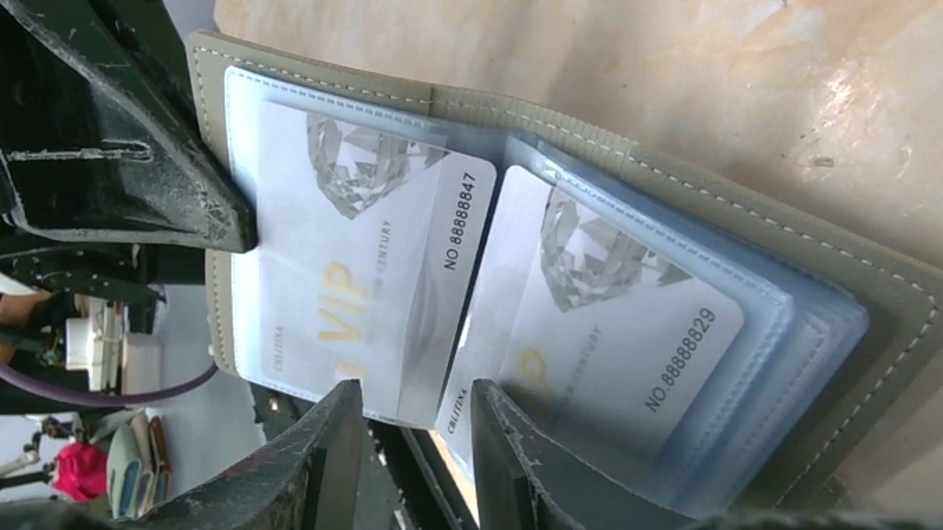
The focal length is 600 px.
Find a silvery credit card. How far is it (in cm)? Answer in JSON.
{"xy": [602, 357], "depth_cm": 11.9}
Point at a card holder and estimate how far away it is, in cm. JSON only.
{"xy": [911, 297], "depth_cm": 9.6}
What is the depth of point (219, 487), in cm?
8.2
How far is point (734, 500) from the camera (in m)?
0.112
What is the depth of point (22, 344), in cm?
122.4
